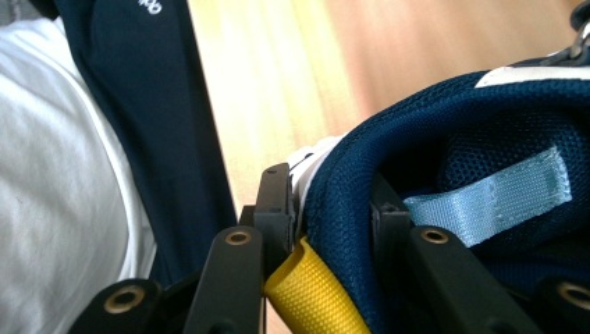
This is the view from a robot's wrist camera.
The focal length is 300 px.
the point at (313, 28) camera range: 25 cm
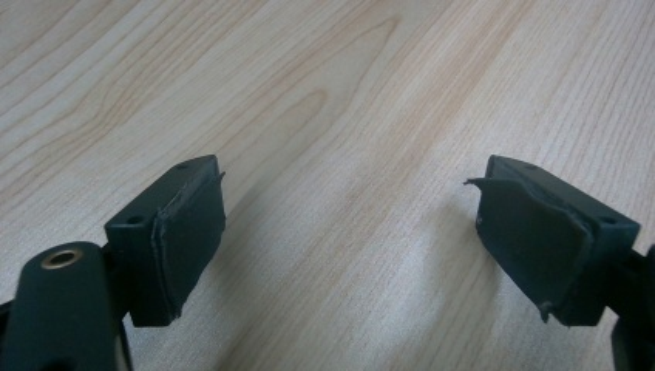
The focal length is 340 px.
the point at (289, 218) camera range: 11 cm
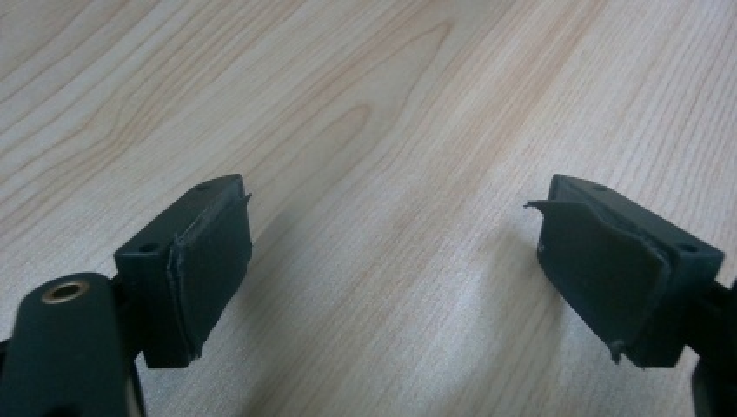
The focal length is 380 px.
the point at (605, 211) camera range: 7 cm
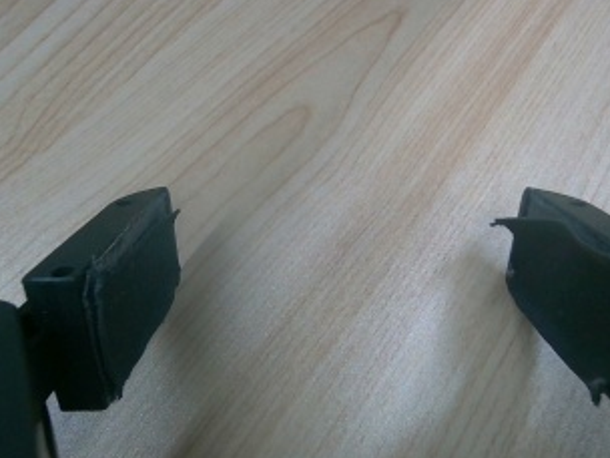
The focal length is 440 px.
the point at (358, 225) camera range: 11 cm
